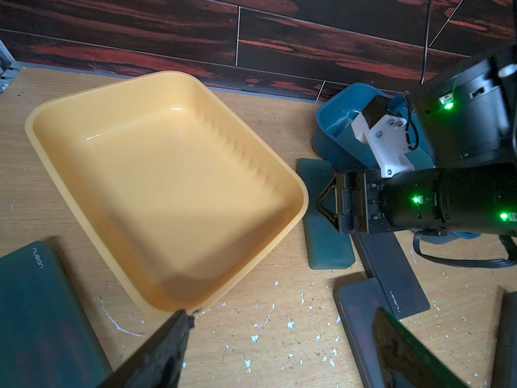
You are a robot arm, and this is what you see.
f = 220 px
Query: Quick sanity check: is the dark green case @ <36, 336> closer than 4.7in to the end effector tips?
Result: No
